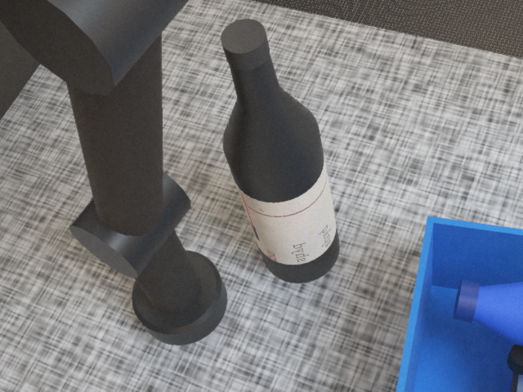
(1) Is the bottle at (277,162) nearer to the camera than the surface at (87,163), or the other way round?
Options: the bottle at (277,162) | the surface at (87,163)
Solution: the surface at (87,163)
(2) How far is the surface at (86,186) located from the bottle at (277,162)?
Options: 33.2 cm | 17.4 cm | 63.2 cm
Solution: 33.2 cm
(3) dist the surface at (328,233) to the surface at (52,77)?
Options: 42.5 cm | 69.3 cm
Solution: 42.5 cm
